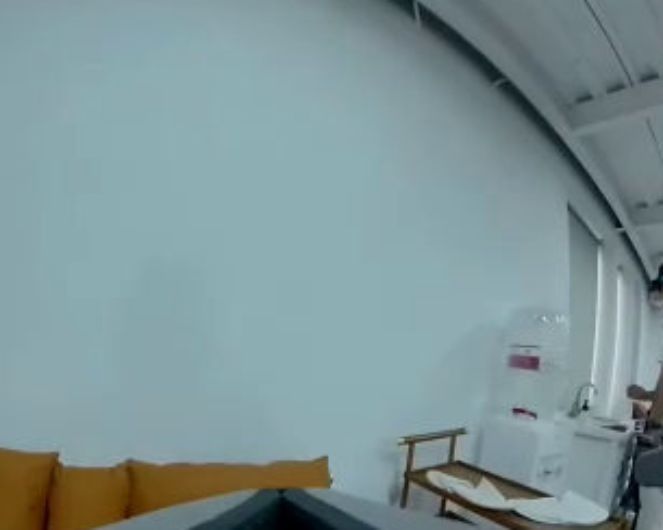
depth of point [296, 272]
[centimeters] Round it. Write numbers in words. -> Ninety-four centimetres
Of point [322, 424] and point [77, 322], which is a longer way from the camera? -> Point [322, 424]
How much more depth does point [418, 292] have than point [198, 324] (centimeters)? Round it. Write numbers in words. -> Forty-five centimetres
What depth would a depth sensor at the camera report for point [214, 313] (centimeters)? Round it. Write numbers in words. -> Seventy-nine centimetres
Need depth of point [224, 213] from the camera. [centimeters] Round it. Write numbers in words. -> Eighty-five centimetres
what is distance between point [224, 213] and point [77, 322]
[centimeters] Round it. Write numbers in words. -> Forty-six centimetres
